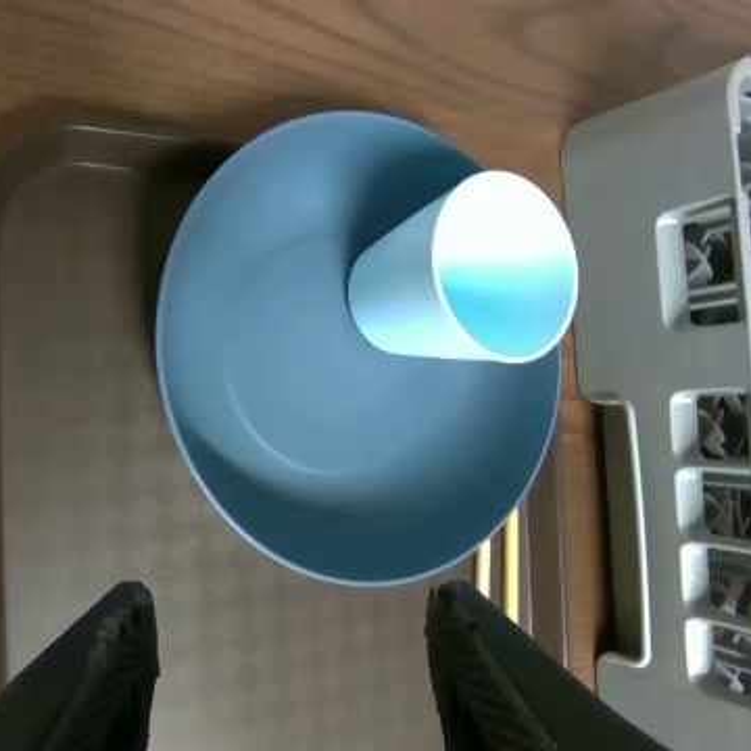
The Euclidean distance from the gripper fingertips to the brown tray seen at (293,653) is 24 centimetres.
